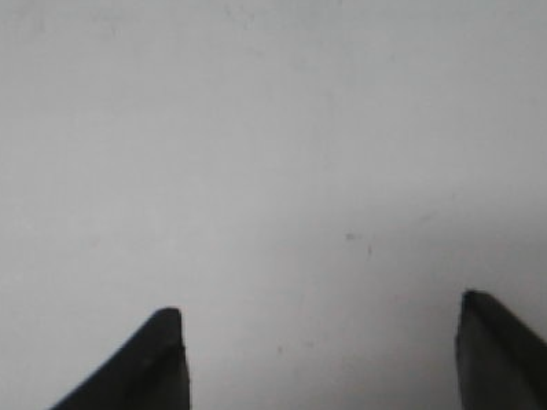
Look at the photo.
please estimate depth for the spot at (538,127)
Its depth is about 0.292 m.
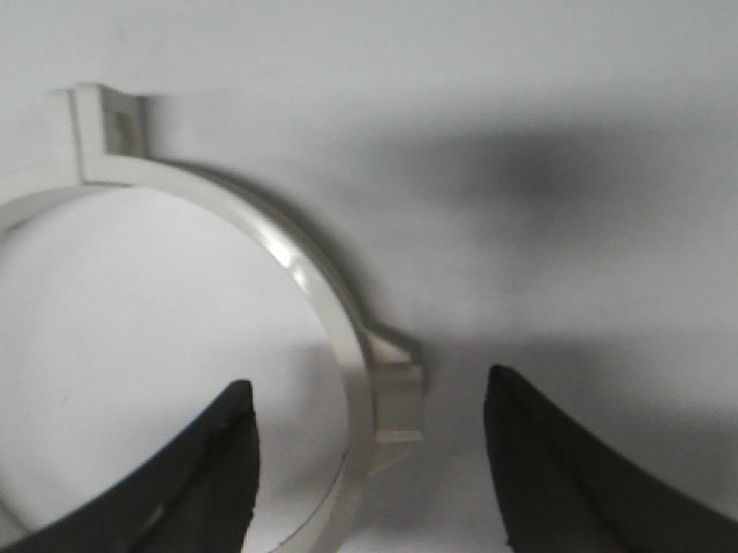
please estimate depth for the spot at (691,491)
Its depth is about 0.147 m.
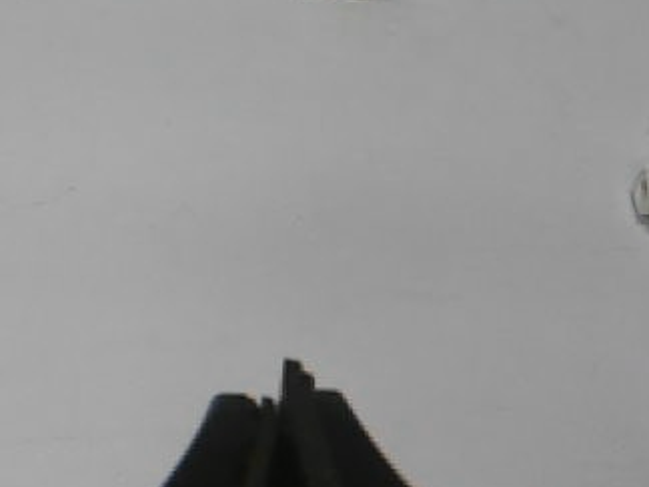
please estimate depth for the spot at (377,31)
Its depth is about 0.439 m.
